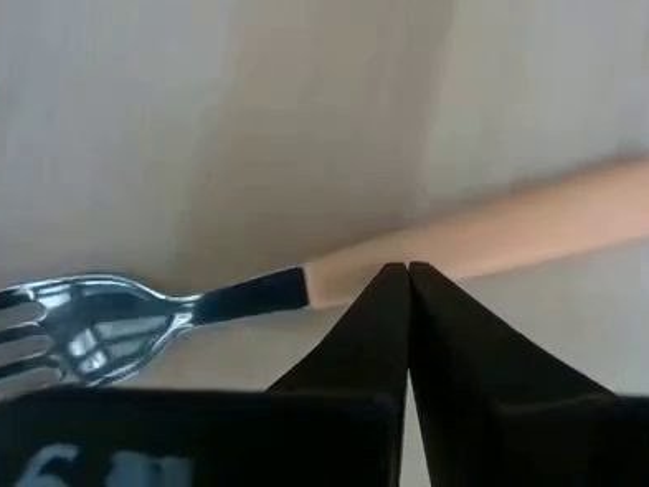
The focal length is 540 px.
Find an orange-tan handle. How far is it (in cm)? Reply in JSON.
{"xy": [620, 203], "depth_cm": 12.8}
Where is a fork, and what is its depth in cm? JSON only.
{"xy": [94, 322], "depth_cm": 9.9}
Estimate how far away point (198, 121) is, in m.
0.104
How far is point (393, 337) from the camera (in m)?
0.073
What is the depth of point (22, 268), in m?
0.095
